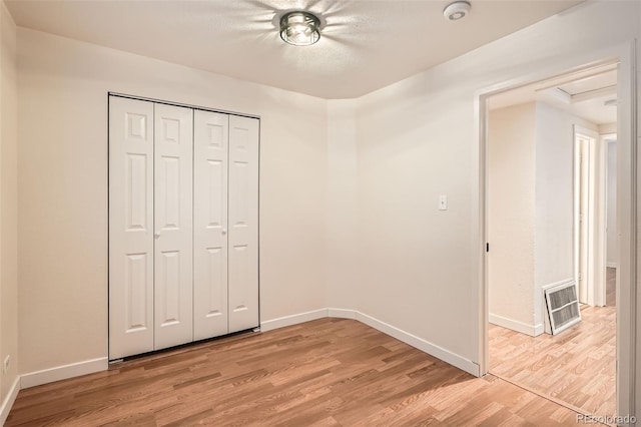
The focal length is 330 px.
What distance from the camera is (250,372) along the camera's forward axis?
254cm

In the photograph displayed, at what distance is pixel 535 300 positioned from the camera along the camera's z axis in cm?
328

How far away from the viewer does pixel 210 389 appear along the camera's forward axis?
7.55 feet

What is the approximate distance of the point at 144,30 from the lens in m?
2.26

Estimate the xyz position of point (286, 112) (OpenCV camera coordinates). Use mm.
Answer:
(-358, -1074, 3475)

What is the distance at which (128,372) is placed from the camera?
2.51 m

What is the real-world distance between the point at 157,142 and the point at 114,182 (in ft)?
1.55

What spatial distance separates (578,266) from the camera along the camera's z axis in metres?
4.25

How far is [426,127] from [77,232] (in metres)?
2.95

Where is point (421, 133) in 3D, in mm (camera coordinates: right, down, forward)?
(909, -719, 2939)

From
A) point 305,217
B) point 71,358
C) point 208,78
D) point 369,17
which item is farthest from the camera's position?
point 305,217

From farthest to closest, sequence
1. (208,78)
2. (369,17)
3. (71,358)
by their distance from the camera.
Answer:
(208,78), (71,358), (369,17)

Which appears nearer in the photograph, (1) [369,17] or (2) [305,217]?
(1) [369,17]

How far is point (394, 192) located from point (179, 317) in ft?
7.57

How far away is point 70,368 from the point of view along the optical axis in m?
2.43

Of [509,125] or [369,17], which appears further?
[509,125]

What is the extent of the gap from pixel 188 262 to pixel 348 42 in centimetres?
226

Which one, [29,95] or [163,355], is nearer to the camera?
[29,95]

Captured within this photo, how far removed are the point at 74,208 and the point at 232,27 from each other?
1.77 meters

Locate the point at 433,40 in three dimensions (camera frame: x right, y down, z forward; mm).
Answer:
(819, -1256, 2367)

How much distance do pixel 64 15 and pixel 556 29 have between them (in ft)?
10.2

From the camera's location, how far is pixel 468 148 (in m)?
2.55

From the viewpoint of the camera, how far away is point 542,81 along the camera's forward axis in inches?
84.0
